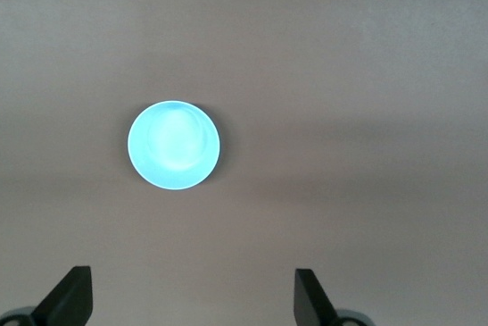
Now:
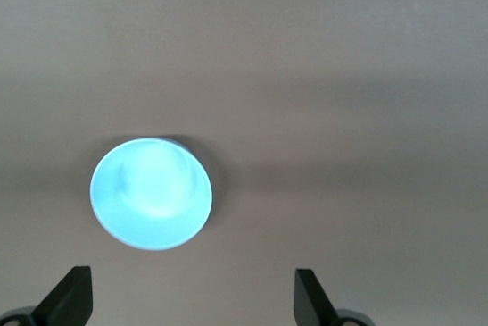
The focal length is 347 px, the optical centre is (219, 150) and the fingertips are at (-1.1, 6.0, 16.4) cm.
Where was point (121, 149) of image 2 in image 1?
[151, 110]
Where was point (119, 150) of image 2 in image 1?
[149, 111]
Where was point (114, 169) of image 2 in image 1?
[144, 128]
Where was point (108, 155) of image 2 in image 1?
[142, 114]
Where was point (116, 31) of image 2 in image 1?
[150, 20]
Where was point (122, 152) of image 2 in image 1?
[151, 114]
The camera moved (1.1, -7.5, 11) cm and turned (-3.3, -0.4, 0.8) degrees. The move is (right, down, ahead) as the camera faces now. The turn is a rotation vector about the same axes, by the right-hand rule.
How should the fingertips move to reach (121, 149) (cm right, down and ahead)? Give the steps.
Match in image 1: (151, 110)
Lens distortion: small
Corrected for the turn = (151, 110) rotated by (3.3, 0.4, -0.8) degrees = (152, 91)
Shift in y = 91 - 149 = -58 px
Pixels from centre = 91 - 150 = -59 px
Depth = (focal length · move down - pixels from centre · move ahead) / shift = (347 · (-7.5) - (-59) · 11) / (-58) = (-2602.5 - (-649)) / (-58) = -1953.5 / (-58) = 33.7 cm
Right of the camera = (x - centre x) · depth / focal length = (121 - 219) · 33.7 / 347 = -9.5 cm
Down from the camera = (y - centre y) · depth / focal length = (149 - 150) · 33.7 / 347 = -0.1 cm
From the fingertips = (right, down, depth) - fingertips = (-9.5, -0.1, 33.7) - (-1.1, 6.0, 16.4) = (-8.4, -6.1, 17.3) cm
Between the fingers? no
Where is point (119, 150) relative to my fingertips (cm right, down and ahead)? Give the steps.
Match in image 1: (149, 111)
Lens distortion: small
Corrected for the turn = (149, 111) rotated by (3.3, 0.4, -0.8) degrees = (150, 92)
Shift in y = 92 - 150 = -58 px
Pixels from centre = 92 - 150 = -58 px
Depth = (focal length · move down - pixels from centre · move ahead) / shift = (347 · (-7.5) - (-58) · 11) / (-58) = (-2602.5 - (-638)) / (-58) = -1964.5 / (-58) = 33.9 cm
Right of the camera = (x - centre x) · depth / focal length = (119 - 219) · 33.9 / 347 = -9.8 cm
Down from the camera = (y - centre y) · depth / focal length = (150 - 150) · 33.9 / 347 = 0.0 cm
From the fingertips = (right, down, depth) - fingertips = (-9.8, 0.0, 33.9) - (-1.1, 6.0, 16.4) = (-8.7, -6.0, 17.5) cm
Between the fingers? no
